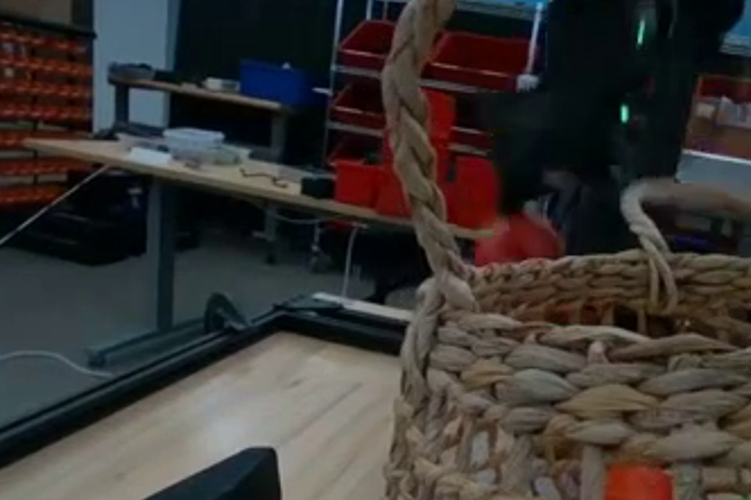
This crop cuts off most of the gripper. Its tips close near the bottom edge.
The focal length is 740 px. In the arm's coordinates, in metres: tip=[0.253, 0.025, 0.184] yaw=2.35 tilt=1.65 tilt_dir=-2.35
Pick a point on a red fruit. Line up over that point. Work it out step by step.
Red fruit: pixel (639, 483)
Where the gripper would land: below the picture
Error right in the picture ≈ 0.026 m
Error up in the picture ≈ 0.043 m
Picture right, in the arm's axes = (cos(yaw), sin(yaw)) = (cos(2.35), sin(2.35)) = (-0.703, 0.711)
Picture up, in the arm's axes = (-sin(yaw), cos(yaw)) = (-0.711, -0.703)
Move = error right × picture right + error up × picture up = 0.026 × (-0.703, 0.711) + 0.043 × (-0.711, -0.703) = (-0.049, -0.012) m
Goal = tip + move = (0.253, 0.025) + (-0.049, -0.012) = (0.204, 0.013) m
Distance to move = √((-0.049)² + (-0.012)²) = 0.050 m
Already lined up (within 0.02 m)? 0.050 ≥ 0.02, so no
